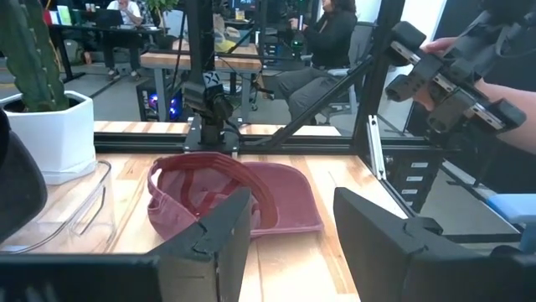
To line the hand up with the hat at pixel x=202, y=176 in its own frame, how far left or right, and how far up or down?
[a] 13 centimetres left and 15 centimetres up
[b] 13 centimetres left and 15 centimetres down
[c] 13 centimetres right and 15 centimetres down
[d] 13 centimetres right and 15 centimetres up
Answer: b
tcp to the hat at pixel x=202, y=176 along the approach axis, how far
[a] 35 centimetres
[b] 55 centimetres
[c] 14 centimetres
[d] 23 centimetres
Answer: a
